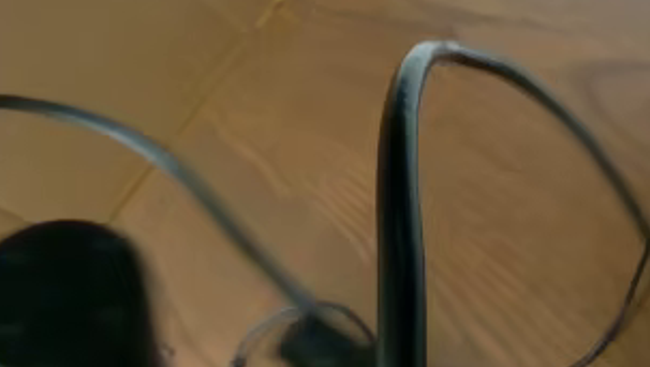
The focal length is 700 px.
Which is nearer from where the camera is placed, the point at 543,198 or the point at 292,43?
the point at 543,198

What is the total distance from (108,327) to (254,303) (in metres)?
0.55

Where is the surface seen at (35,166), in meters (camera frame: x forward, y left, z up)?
(0.940, 0.376, 0.022)

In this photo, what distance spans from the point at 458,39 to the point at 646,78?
22.2 centimetres

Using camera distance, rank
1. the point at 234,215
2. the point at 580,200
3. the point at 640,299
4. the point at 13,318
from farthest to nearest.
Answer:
the point at 234,215 > the point at 580,200 > the point at 640,299 > the point at 13,318

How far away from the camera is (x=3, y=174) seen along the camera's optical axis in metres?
0.92

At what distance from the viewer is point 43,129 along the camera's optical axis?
92.7cm

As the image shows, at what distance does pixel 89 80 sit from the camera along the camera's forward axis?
3.052 ft

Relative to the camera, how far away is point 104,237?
0.23 meters

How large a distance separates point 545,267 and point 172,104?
0.62 m

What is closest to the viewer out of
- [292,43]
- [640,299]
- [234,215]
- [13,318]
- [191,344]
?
[13,318]

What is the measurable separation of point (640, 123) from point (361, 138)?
0.993ft

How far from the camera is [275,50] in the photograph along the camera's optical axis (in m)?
0.96

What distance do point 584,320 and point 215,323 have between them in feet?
1.36

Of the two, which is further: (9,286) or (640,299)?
(640,299)

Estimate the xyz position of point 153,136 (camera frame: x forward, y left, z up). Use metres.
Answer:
(1.004, 0.239, 0.066)

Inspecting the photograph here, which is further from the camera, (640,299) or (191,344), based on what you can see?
(191,344)

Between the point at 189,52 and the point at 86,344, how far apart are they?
82.3cm

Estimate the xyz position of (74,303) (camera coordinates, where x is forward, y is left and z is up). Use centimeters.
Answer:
(21.1, 7.4, -3.6)

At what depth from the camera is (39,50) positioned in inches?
34.88

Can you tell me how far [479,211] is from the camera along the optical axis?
2.021 feet

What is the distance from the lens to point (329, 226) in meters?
0.73

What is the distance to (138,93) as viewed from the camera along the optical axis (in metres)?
0.97
